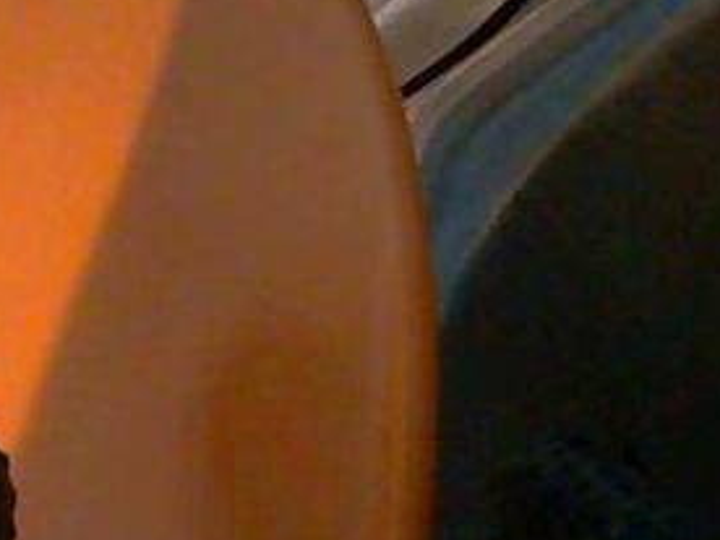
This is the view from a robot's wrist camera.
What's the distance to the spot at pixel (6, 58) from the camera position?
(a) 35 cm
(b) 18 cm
b
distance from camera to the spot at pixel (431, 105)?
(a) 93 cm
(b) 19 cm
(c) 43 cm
c
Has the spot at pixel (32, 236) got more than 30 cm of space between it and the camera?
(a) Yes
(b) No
b
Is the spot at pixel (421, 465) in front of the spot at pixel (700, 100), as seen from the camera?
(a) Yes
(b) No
a
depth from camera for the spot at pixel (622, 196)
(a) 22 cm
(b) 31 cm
b
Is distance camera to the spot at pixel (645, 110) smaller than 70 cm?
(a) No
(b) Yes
b
